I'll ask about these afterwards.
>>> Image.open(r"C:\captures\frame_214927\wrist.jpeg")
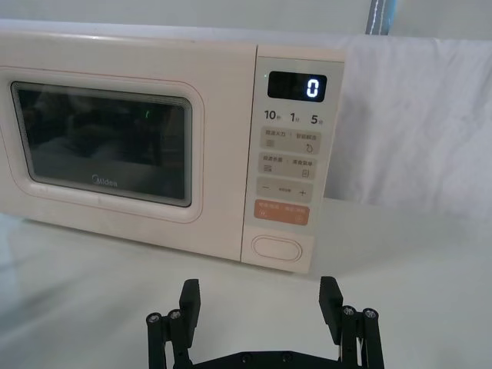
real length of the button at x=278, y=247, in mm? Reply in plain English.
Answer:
It measures roughly 58 mm.
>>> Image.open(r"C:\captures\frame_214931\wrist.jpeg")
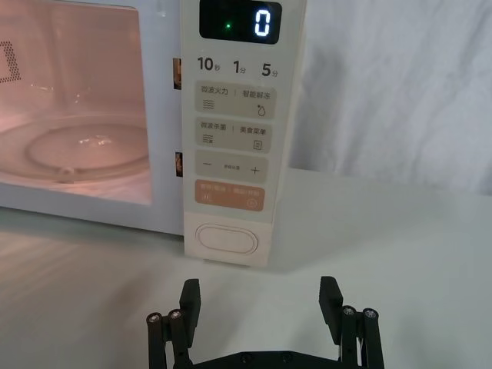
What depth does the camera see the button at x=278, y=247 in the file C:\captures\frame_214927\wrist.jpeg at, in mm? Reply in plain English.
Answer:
Its depth is about 345 mm.
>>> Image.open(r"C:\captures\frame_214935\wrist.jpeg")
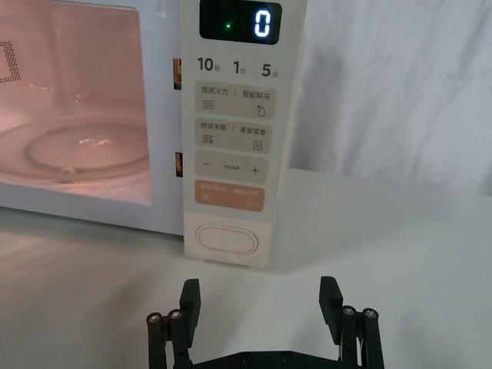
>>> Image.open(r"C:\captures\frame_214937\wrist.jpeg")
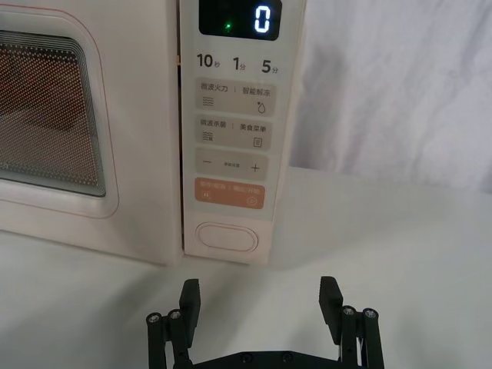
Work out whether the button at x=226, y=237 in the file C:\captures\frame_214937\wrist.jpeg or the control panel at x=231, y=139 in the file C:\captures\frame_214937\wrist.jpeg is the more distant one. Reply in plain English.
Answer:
That would be the button.
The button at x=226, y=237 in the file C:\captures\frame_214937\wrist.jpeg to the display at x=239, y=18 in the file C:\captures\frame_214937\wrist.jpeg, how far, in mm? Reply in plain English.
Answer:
My estimate is 176 mm.
